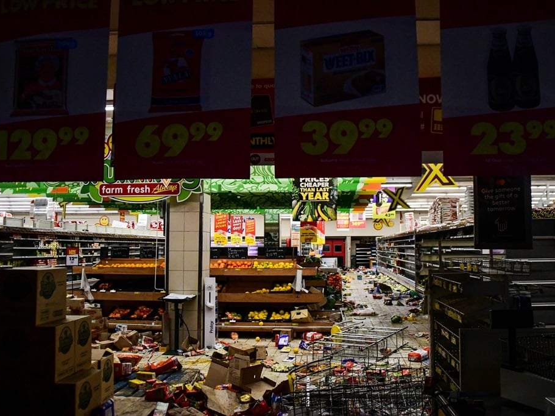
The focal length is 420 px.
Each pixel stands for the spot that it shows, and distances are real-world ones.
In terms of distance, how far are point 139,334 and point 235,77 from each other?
806 cm

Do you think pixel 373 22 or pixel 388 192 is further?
pixel 388 192

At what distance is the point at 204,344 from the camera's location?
8.41 m

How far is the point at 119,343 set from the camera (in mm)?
8050

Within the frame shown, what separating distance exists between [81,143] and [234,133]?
3.21 ft

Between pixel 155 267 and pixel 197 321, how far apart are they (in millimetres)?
1884

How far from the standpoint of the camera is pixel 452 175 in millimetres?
2470

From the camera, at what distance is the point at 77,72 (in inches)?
109

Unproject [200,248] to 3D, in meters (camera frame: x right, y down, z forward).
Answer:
(-1.57, 0.81, 8.61)

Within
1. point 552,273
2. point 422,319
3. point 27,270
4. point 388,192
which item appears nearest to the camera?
point 27,270

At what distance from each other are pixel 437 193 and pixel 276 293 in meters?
13.2

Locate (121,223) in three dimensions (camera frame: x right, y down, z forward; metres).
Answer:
(-7.34, 0.72, 20.06)

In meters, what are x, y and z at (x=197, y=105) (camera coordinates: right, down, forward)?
(-0.49, -0.62, 2.59)

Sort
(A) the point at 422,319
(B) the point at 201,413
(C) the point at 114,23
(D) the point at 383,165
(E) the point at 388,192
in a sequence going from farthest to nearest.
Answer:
(E) the point at 388,192, (A) the point at 422,319, (B) the point at 201,413, (C) the point at 114,23, (D) the point at 383,165

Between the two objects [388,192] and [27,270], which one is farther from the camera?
[388,192]

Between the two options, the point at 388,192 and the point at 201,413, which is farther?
the point at 388,192

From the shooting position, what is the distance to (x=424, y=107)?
135 inches

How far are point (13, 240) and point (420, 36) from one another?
515 inches

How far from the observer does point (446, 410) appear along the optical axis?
2172 millimetres

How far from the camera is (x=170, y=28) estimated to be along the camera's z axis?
2672 millimetres

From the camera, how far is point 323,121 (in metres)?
2.46

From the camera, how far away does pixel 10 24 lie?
285 centimetres

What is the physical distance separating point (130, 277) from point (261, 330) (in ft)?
11.9
